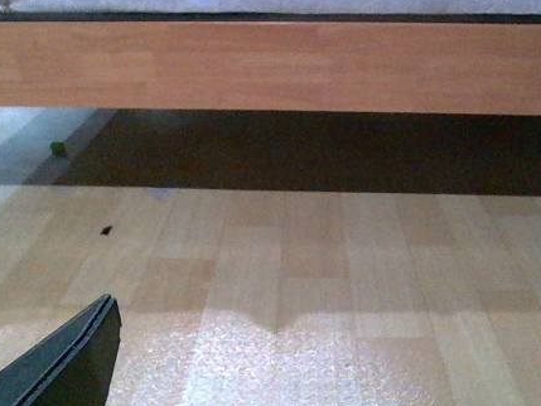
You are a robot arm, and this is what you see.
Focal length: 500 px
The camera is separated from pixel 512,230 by 41.8 in.
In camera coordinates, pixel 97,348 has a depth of 3.6 in.
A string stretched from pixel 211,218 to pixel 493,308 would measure 23.7 in.
